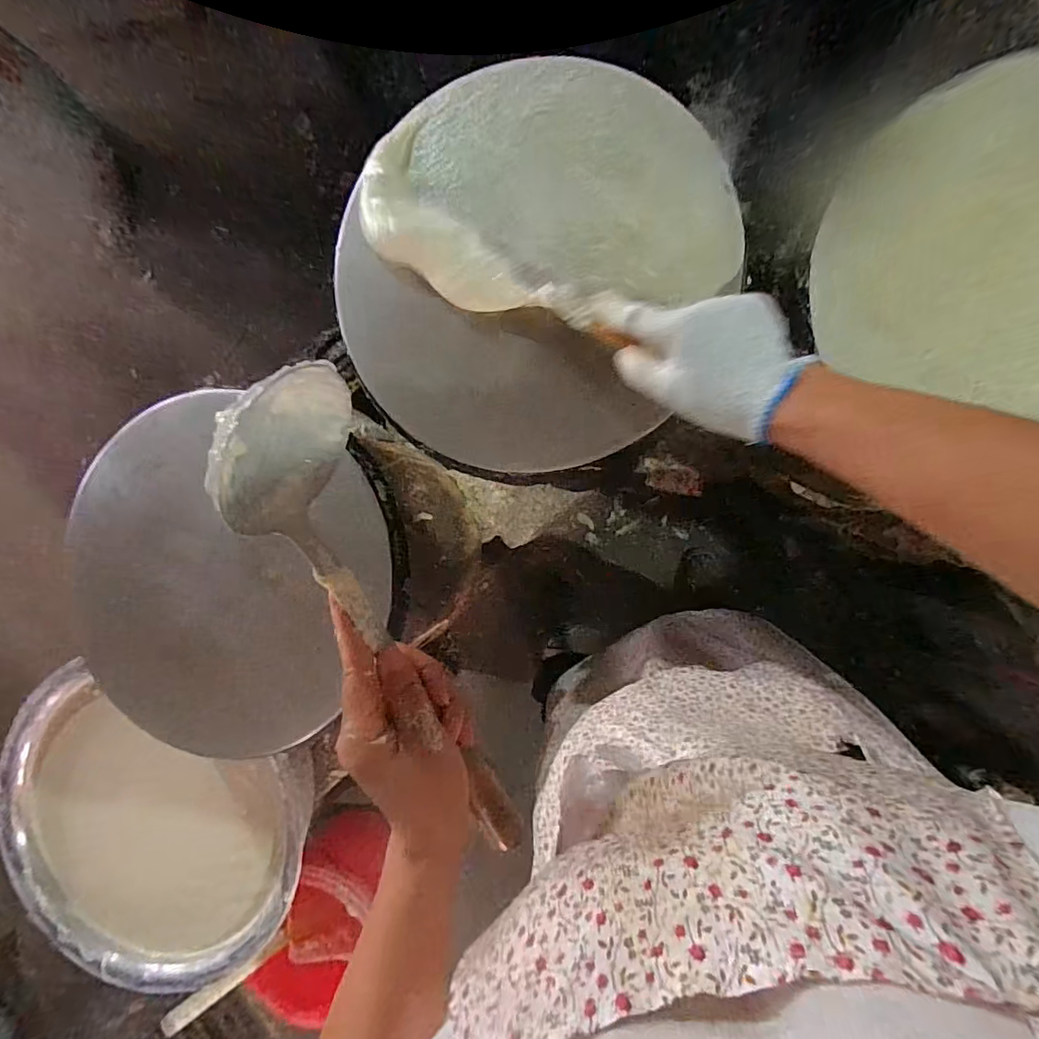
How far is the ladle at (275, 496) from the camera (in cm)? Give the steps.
Edges: (308, 362), (502, 850)
Physical size ≈ 32.7 cm
Size in the image = √((502 - 308)² + (850 - 362)²) = 525 px
Focal length ≈ 530 px
Depth = focal length · physical size / size in the image = 530 · 32.7 / 525 = 33.0 cm
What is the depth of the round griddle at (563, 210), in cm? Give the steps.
Edges: (540, 58), (540, 474)
Physical size ≈ 38.3 cm
Size in the image = 474 - 58 = 416 px
Depth = focal length · physical size / size in the image = 530 · 38.3 / 416 = 48.8 cm
